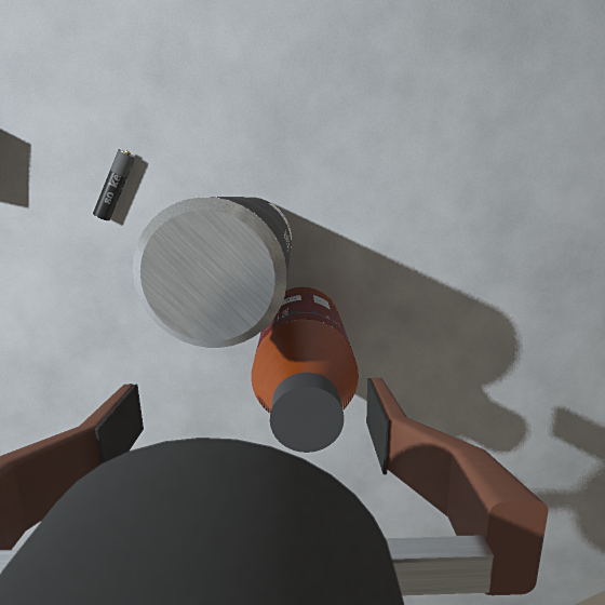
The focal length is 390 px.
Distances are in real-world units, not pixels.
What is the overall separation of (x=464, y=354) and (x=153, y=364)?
0.742ft

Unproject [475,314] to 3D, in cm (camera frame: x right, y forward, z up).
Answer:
(12.3, 27.6, -0.9)

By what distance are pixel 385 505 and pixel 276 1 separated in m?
0.362

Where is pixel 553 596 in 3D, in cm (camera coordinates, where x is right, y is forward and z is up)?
(22.4, 34.7, -26.3)

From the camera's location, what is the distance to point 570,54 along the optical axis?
23.4 cm

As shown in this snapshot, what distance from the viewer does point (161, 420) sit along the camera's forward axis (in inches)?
11.60

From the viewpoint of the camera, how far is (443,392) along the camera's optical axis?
0.958ft

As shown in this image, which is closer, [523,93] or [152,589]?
[152,589]

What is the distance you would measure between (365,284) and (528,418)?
16.8 centimetres

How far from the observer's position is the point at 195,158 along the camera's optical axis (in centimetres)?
24.6

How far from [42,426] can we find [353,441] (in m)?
0.237

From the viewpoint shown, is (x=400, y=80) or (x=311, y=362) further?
(x=400, y=80)

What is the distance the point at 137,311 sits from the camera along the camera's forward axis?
27.2 centimetres

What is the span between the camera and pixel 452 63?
234 millimetres

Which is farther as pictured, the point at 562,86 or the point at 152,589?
the point at 562,86

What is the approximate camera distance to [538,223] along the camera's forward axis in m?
0.260

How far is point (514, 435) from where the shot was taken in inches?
11.93
